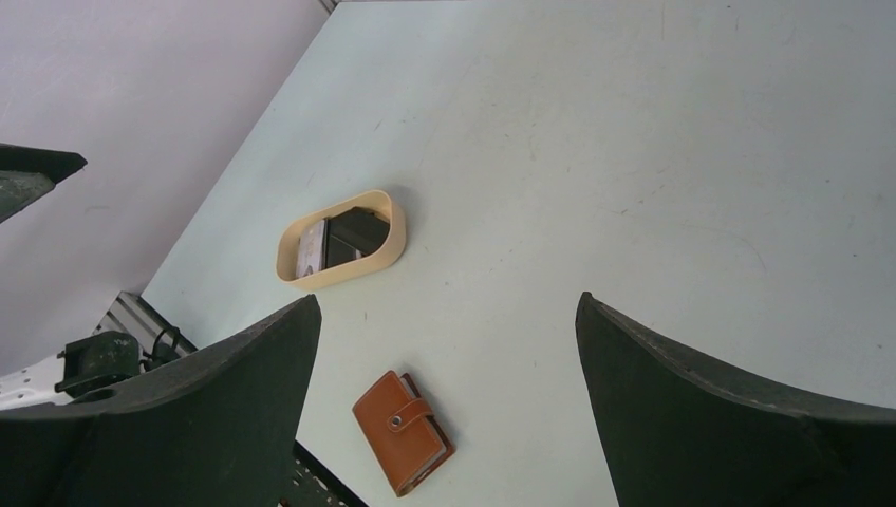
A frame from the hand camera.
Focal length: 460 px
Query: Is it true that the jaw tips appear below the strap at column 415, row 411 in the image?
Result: No
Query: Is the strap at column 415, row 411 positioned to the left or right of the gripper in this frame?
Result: Left
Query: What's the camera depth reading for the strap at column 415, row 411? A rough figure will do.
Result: 46 centimeters
